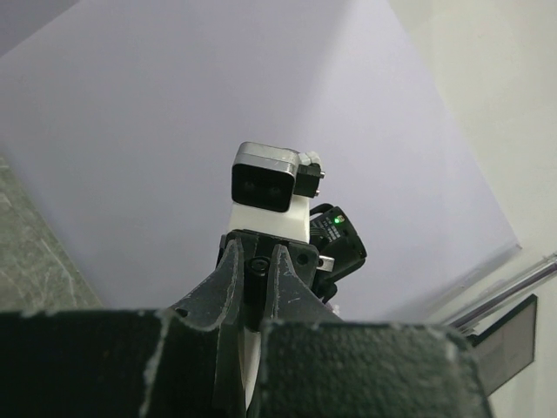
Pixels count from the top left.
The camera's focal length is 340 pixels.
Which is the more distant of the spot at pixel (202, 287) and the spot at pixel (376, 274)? the spot at pixel (376, 274)
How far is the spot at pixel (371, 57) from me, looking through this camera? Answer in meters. roughly 0.717 m
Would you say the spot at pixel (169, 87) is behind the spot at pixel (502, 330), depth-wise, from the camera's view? yes
